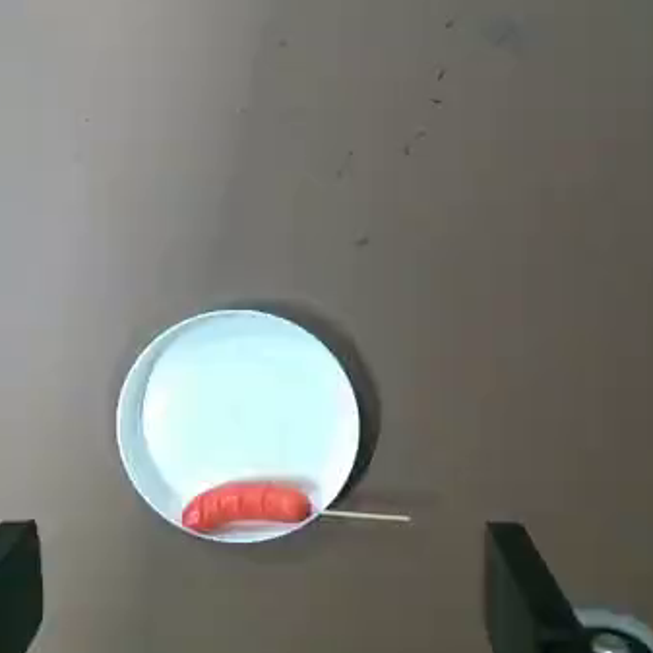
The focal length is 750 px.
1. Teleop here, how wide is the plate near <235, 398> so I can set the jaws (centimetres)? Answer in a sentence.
The breadth of the plate near <235, 398> is about 18 centimetres.
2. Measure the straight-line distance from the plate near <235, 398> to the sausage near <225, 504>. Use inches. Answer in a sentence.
The segment joining the plate near <235, 398> and the sausage near <225, 504> has a length of 3 inches.
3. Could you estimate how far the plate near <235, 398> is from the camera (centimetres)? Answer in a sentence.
The depth of the plate near <235, 398> is 58 centimetres.
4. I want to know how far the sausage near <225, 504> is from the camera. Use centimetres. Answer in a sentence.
The z-distance from the camera to the sausage near <225, 504> is 57 centimetres.
